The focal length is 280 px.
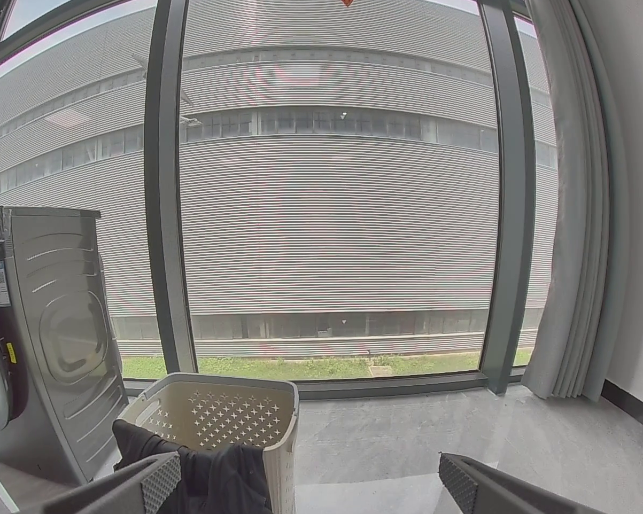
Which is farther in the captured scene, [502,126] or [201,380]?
[502,126]

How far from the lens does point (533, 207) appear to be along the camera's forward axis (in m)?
1.058

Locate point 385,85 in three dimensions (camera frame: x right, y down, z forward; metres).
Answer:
(0.276, -0.741, 1.124)

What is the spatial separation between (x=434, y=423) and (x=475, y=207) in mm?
963

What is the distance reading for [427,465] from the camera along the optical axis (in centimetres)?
70.9

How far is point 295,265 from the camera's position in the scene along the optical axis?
115.5 cm

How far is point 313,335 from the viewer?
118.6 cm

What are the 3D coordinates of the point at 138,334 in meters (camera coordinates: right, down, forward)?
(-0.852, 0.329, 1.097)

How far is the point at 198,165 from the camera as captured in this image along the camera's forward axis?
3.553 feet

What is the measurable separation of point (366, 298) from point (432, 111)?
87.6cm

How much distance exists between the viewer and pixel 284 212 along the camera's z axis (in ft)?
3.718

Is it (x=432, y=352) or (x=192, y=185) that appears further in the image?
(x=432, y=352)

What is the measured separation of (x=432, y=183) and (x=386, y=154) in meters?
0.234

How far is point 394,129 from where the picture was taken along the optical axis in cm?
114.7

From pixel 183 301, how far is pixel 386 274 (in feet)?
2.887

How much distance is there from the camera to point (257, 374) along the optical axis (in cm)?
117.3

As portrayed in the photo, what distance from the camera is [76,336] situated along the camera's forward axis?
2.062 ft

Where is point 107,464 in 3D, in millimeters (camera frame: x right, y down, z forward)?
(-724, 663, 599)

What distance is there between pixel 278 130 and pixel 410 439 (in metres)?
1.295

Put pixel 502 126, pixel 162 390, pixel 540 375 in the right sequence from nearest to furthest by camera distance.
pixel 162 390, pixel 540 375, pixel 502 126

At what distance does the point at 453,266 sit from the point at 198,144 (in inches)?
48.00

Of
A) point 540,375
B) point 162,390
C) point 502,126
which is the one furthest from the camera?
point 502,126
